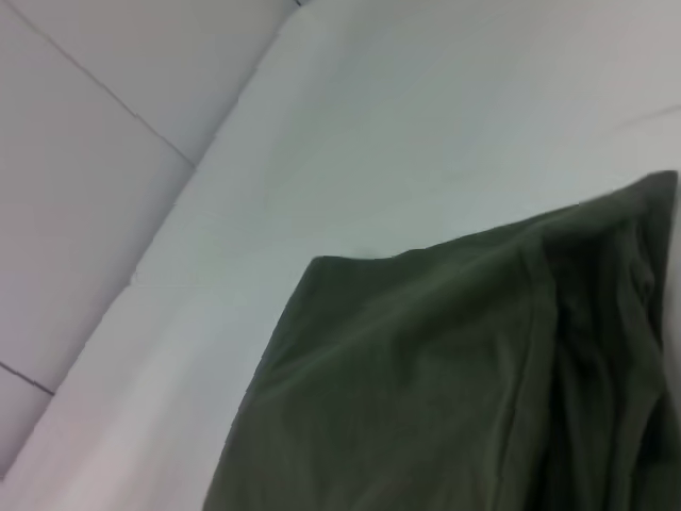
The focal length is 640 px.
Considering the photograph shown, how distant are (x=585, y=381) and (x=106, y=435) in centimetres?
49.0

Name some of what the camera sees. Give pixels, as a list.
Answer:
- shirt (447, 384)

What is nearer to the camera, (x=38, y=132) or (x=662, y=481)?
(x=662, y=481)

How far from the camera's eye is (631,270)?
28.0 centimetres

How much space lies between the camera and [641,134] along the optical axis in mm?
353

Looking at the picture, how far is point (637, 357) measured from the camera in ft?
0.825

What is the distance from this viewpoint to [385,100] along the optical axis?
0.624 metres

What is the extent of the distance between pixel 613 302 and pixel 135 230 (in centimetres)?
75.1

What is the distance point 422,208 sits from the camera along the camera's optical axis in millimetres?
457

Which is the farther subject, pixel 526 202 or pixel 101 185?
pixel 101 185

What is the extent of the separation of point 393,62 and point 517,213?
346 mm

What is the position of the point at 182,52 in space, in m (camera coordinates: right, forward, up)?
(-0.246, 0.969, 0.306)

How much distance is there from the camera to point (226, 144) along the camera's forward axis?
0.932 metres

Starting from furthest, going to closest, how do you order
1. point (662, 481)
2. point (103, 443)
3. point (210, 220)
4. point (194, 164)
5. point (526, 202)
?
1. point (194, 164)
2. point (210, 220)
3. point (103, 443)
4. point (526, 202)
5. point (662, 481)

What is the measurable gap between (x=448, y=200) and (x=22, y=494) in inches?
21.54

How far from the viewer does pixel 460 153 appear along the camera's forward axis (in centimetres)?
46.9

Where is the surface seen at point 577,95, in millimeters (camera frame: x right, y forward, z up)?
(147, 416, 104)

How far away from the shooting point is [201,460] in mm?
458
